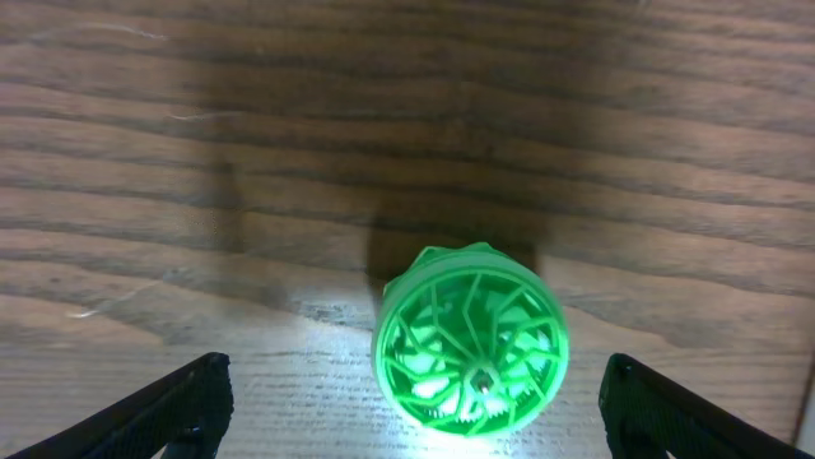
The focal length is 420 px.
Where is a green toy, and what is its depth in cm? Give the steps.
Pixel: (471, 346)
Edges: (379, 317), (566, 361)
Size in pixels = sqrt((566 - 379)^2 + (361 - 317)^2) = 192 px
Actual size ≈ 4.9 cm
Distance = focal length * actual size / size in pixels = 420 * 4.9 / 192 = 10.7 cm
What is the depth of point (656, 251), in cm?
12.7
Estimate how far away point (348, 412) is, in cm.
13.5
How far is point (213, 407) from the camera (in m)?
0.09
